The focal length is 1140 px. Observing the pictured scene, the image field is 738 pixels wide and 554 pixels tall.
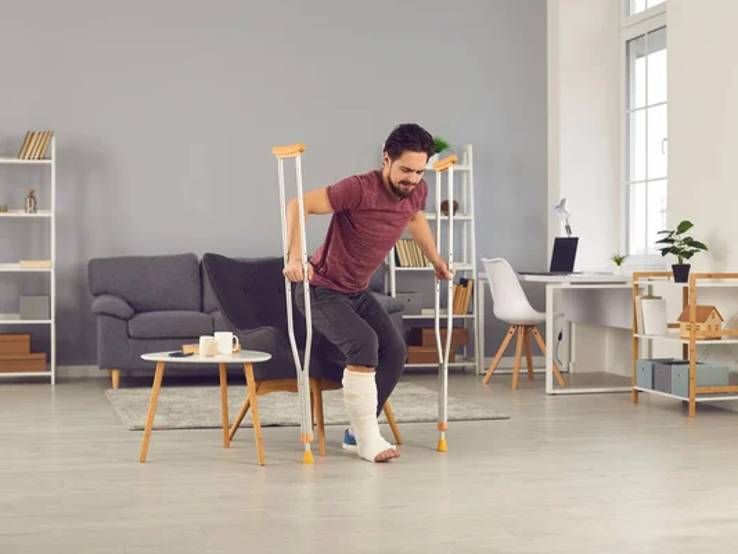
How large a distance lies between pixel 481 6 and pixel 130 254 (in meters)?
3.10

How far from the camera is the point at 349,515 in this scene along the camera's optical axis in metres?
3.46

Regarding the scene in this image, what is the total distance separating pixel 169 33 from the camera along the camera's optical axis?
7873 mm

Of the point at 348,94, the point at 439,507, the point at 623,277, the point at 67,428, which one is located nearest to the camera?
the point at 439,507

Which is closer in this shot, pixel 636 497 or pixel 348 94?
pixel 636 497

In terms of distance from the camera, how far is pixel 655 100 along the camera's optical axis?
7.67 m

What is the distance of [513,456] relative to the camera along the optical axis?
4552 mm

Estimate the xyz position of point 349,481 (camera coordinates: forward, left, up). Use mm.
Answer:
(4012, 68, -718)

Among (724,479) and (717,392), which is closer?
(724,479)

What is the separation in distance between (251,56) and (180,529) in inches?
207

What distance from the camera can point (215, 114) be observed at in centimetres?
793

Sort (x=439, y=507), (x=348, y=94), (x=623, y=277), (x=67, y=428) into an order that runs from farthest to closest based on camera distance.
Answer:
(x=348, y=94)
(x=623, y=277)
(x=67, y=428)
(x=439, y=507)

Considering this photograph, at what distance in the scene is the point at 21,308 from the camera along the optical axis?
7324 mm

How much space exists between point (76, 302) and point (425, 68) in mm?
2973

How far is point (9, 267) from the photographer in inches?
287

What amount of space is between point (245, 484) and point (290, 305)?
0.74 metres

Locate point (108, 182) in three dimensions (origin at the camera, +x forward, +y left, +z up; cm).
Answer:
(777, 177, 65)

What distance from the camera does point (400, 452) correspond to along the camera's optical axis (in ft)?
15.1

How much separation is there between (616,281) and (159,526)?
4231 mm

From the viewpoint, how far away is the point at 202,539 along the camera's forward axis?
3163 millimetres

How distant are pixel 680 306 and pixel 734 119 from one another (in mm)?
1159

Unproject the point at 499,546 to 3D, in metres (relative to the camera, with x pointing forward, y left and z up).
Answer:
(3.11, -0.35, -0.73)
